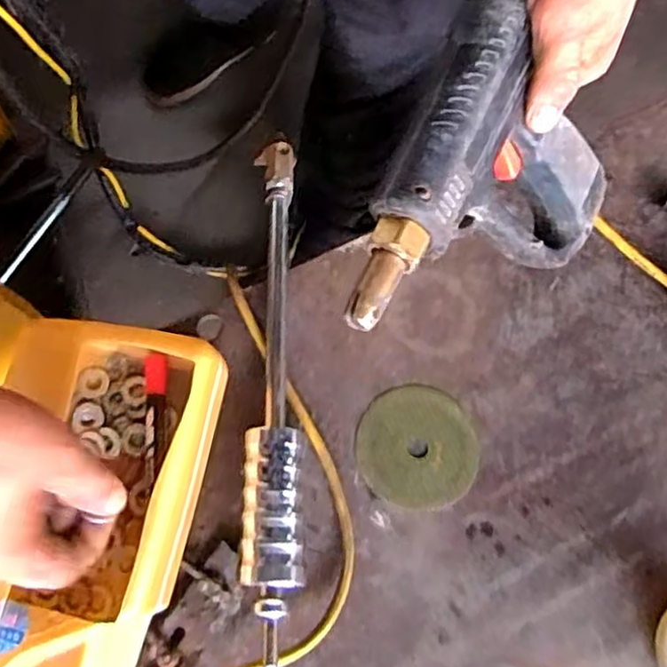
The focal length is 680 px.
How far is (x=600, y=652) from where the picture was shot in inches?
20.15

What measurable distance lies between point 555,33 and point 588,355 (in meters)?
0.298

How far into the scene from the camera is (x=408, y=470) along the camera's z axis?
1.760ft

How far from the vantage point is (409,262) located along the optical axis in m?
0.325

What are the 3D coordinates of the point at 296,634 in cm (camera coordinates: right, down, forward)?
(-2.8, 21.1, 51.3)

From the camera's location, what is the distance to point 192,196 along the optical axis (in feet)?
3.828

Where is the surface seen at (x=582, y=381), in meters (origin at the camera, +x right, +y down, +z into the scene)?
(0.195, 0.035, 0.566)

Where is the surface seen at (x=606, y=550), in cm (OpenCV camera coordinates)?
(19.6, 15.3, 53.4)

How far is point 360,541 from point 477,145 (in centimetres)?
30.7

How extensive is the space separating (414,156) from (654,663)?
0.397m

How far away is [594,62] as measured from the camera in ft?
1.260

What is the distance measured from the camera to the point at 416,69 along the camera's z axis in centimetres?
70.6

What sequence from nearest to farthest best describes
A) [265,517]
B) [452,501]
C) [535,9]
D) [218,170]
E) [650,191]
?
[535,9], [265,517], [452,501], [650,191], [218,170]

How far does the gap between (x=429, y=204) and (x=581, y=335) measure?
305 millimetres

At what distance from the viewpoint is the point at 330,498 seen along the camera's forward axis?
52.5 cm

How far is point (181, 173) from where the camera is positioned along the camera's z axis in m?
1.165

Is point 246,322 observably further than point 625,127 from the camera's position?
No

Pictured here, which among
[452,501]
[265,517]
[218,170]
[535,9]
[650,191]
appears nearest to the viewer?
[535,9]

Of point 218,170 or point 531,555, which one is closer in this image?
point 531,555

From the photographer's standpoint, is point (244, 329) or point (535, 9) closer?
point (535, 9)

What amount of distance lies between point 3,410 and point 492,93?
296 mm

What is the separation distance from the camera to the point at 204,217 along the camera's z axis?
46.13 inches

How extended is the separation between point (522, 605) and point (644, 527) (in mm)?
109
